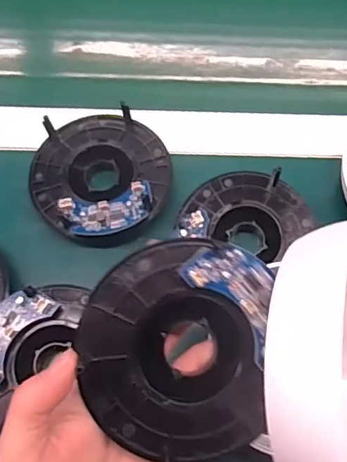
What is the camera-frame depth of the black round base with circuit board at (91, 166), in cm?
37.6
